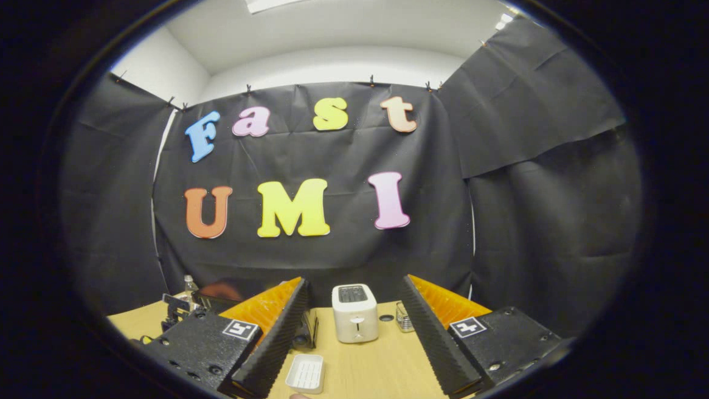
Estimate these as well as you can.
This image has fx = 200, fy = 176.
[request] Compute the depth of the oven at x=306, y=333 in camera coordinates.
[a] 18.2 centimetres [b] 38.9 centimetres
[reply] [b] 38.9 centimetres
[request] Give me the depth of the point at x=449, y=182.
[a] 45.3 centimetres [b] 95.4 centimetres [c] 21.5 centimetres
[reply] [b] 95.4 centimetres
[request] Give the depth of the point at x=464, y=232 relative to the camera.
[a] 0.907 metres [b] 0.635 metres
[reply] [a] 0.907 metres
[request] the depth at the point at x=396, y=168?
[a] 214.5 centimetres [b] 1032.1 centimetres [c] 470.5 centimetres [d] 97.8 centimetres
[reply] [d] 97.8 centimetres
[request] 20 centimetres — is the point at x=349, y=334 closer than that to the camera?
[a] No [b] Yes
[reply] [a] No
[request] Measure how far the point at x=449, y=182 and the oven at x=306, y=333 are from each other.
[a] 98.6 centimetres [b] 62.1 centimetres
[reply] [a] 98.6 centimetres
